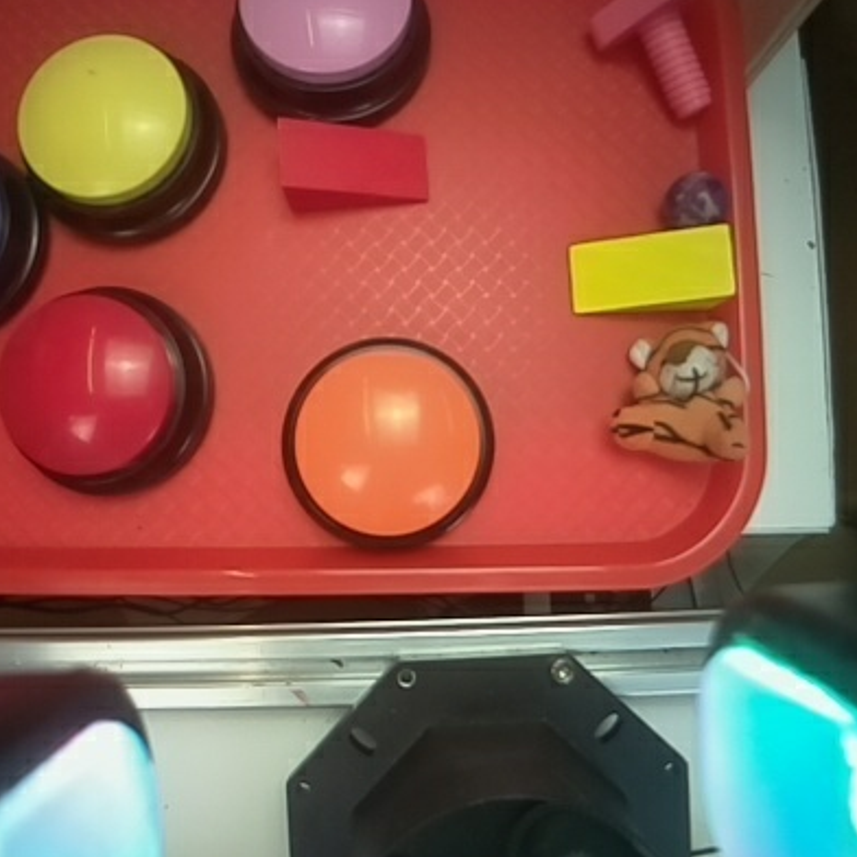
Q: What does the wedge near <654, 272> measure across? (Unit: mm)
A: 32 mm.
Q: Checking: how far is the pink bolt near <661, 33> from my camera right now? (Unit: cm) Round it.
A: 30 cm.
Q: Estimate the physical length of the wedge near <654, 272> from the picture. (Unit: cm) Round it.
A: 7 cm.
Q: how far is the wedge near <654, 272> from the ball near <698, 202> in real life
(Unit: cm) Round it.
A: 3 cm.
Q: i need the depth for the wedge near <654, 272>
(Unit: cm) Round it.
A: 30 cm.
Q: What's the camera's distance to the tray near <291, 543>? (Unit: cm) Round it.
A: 30 cm.
